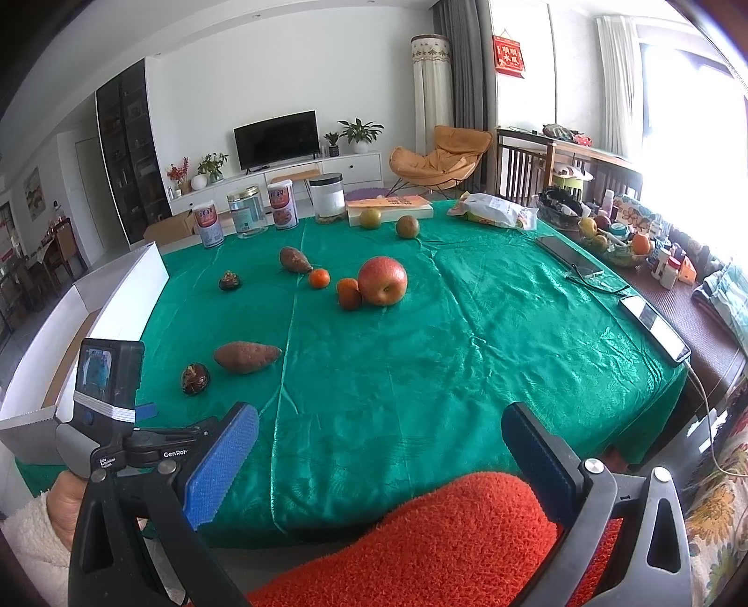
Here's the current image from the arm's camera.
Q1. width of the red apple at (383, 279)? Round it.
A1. Approx. 0.06m

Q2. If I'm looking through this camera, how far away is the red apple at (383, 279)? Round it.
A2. Approx. 0.37m

